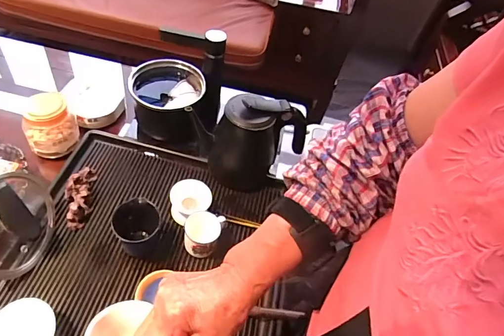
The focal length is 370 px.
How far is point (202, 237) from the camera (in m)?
0.65
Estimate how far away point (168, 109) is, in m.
0.79
